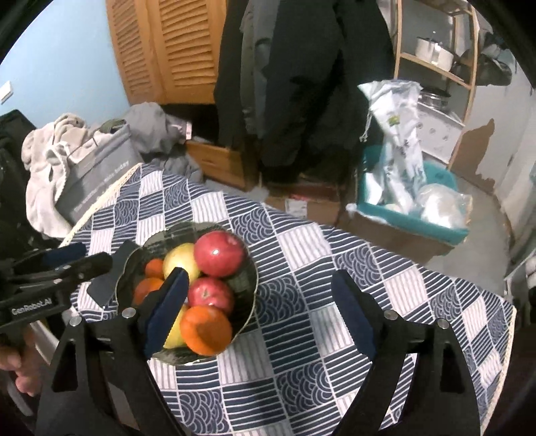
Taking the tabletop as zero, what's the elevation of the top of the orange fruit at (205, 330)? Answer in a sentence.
It reaches 3.2 in.
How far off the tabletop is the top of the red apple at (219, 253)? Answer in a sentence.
Its top is 2.3 in up.
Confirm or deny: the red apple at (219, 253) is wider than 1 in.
Yep
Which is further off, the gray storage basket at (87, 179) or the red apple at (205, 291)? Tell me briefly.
The gray storage basket.
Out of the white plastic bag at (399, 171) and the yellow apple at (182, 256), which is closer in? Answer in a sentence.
That would be the yellow apple.
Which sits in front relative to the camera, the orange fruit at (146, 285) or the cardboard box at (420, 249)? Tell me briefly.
Should be the orange fruit.
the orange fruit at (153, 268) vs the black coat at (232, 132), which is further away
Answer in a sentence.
The black coat is the more distant one.
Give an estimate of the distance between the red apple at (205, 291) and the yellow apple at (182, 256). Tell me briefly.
Close to 2.7 in.
